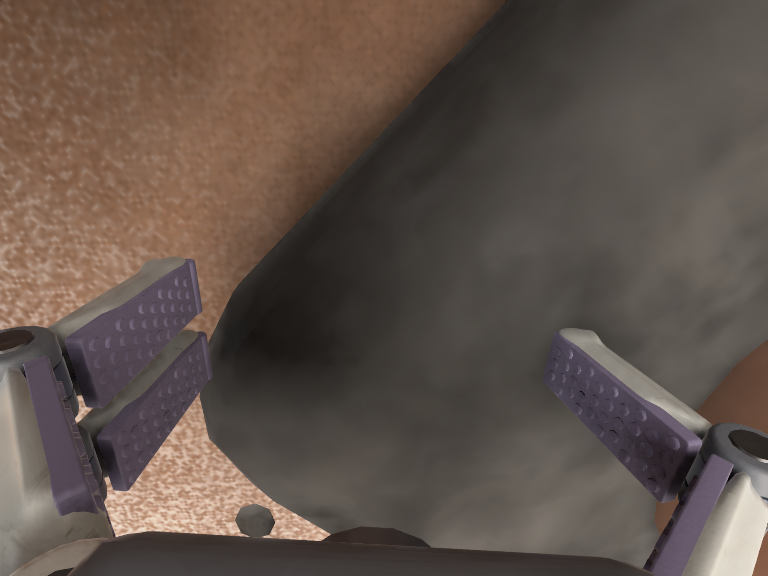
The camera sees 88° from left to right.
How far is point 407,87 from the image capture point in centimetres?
19.9

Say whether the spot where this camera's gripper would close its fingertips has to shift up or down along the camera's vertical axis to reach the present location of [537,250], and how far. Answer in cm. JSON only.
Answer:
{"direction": "up", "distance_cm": 2.5}

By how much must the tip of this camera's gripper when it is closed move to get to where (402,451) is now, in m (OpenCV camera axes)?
(0.006, 0.041, 0.003)

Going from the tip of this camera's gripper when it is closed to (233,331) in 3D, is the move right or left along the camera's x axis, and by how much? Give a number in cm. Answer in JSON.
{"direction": "left", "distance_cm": 5.6}

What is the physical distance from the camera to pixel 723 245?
111 mm

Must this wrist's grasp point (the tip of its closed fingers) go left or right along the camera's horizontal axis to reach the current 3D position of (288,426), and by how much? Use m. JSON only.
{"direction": "left", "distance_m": 0.032}

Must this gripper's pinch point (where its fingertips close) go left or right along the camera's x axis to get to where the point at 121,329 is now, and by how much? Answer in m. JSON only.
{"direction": "left", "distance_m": 0.060}

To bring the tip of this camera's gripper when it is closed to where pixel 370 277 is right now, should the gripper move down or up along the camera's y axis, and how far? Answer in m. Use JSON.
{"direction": "up", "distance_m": 0.018}

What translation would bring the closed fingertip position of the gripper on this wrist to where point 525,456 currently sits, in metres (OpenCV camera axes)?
(0.049, 0.044, 0.008)

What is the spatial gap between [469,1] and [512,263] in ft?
0.48

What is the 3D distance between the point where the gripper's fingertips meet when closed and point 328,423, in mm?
36

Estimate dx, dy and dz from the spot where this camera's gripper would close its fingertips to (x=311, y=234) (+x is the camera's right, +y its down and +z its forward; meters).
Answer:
(-0.027, -0.034, 0.015)

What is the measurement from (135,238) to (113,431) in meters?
0.16

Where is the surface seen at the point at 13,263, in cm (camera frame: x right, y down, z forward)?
(-20.7, -1.4, 22.4)

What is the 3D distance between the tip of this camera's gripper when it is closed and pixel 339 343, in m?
0.02

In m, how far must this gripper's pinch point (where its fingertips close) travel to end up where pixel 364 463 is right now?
0.05

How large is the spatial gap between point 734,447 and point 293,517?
0.32m

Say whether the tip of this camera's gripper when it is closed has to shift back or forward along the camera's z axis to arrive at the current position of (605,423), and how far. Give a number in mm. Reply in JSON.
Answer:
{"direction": "back", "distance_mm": 31}

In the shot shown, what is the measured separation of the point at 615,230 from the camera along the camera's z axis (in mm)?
108

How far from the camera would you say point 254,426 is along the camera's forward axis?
139 mm
